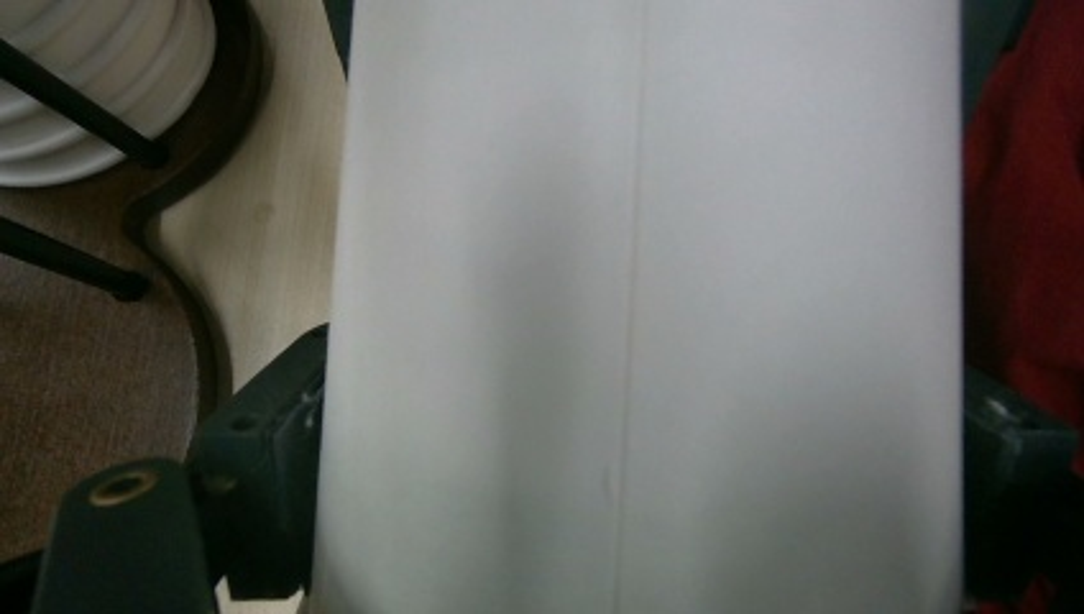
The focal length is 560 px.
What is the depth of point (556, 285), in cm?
4.9
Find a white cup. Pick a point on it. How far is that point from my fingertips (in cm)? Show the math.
Where the fingertips would meet: at (589, 344), depth ≈ 11.4 cm
White cup: at (640, 305), depth ≈ 4.8 cm
Ahead = object depth - fingertip depth = 4.8 - 11.4 = -6.6 cm
Right of the fingertips ≈ -0.1 cm
Down from the fingertips ≈ -0.8 cm
Total distance = √(ahead² + right² + down²) = √((-6.6)² + (-0.1)² + (-0.8)²) = 6.6 cm
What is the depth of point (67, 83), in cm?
12.5
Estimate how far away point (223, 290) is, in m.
0.161
